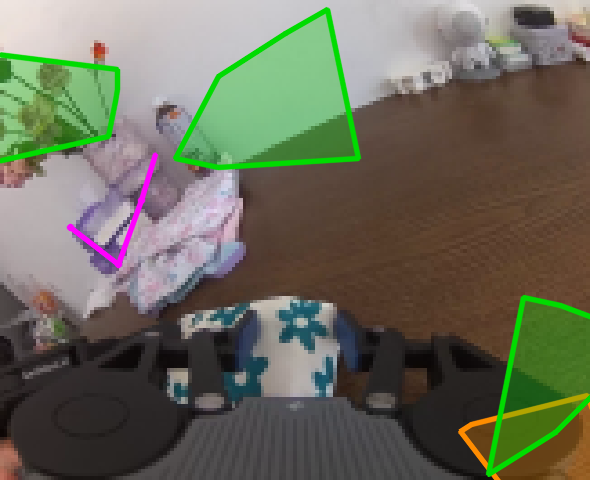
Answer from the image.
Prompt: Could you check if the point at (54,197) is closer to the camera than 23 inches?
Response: no

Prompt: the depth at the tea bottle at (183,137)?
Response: Depth: 19.7 inches.

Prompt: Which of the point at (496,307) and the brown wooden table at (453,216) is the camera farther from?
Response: My answer is the brown wooden table at (453,216).

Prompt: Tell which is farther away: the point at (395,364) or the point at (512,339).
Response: The point at (512,339) lies farther out.

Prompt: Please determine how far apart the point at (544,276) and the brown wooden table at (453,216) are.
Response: Roughly 3.6 inches in a straight line.

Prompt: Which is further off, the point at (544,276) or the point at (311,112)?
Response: The point at (311,112).

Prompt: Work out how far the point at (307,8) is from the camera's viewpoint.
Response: About 14.6 inches from the camera.

